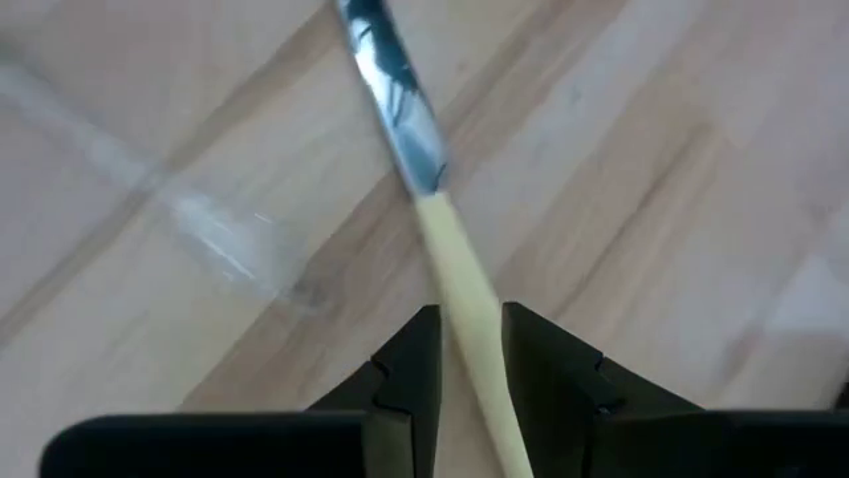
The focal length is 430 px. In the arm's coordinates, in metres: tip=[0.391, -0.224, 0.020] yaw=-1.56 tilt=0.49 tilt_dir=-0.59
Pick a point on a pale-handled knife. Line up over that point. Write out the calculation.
Pale-handled knife: pixel (470, 300)
Going straight down, the gripper lands at: (450, 312)
Error right in the image: about 0.007 m
Error up in the image: about 0.003 m
Image right, in the arm's axes = (cos(yaw), sin(yaw)) = (cos(-1.56), sin(-1.56)) = (0.011, -1.000)
Image up, in the arm's axes = (-sin(yaw), cos(yaw)) = (1.000, 0.011)
Move = error right * image right + error up * image up = 0.007 * (0.011, -1.000) + 0.003 * (1.000, 0.011) = (0.003, -0.007) m
New position = tip + move = (0.391, -0.224) + (0.003, -0.007) = (0.394, -0.231) m
Length of the move = sqrt(0.003^2 + (-0.007)^2) = 0.008 m
Already lined up (within 0.02 m)? 0.008 < 0.02, so yes
